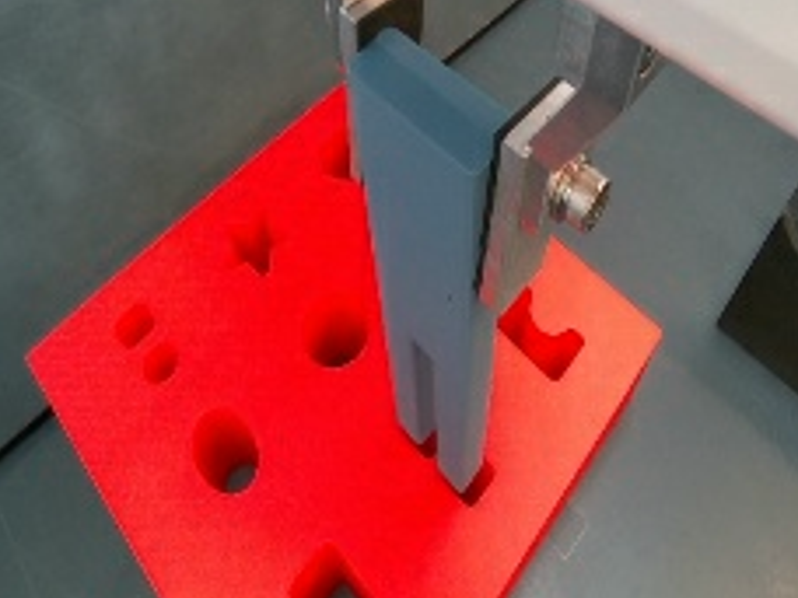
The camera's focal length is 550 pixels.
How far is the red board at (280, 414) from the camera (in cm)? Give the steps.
Real size ≈ 23.4 cm
Edges: (103, 289), (514, 580)
Apparent size = √((514 - 103)² + (580 - 289)²) = 504 px
Distance = focal length × real size / apparent size = 550 × 23.4 / 504 = 25.5 cm
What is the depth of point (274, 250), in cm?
30.1
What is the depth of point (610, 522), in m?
0.281
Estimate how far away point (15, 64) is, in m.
0.292
